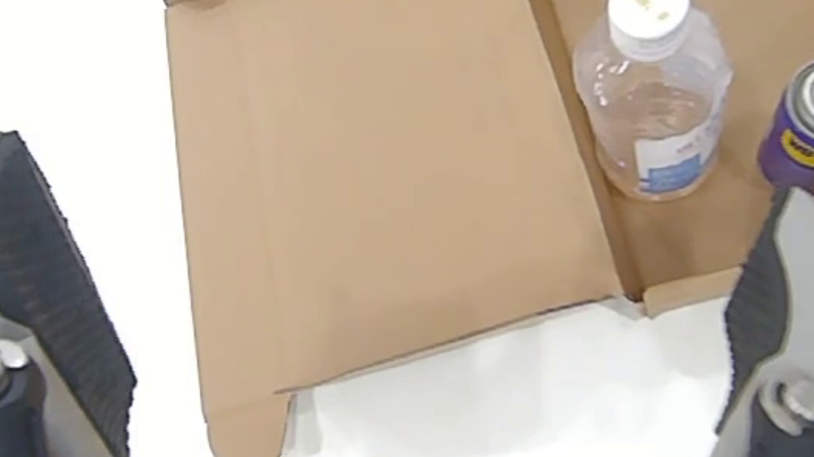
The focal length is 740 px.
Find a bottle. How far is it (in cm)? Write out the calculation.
Pixel: (650, 71)
Opposite edges: (585, 106), (726, 61)
Span in the image = √((726 - 585)² + (106 - 61)²) = 148 px
Actual span ≈ 6.2 cm
Depth = focal length · actual span / span in the image = 740 · 6.2 / 148 = 31.0 cm
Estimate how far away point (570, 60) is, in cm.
46.7
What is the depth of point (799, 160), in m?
0.36
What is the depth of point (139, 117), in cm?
55.5
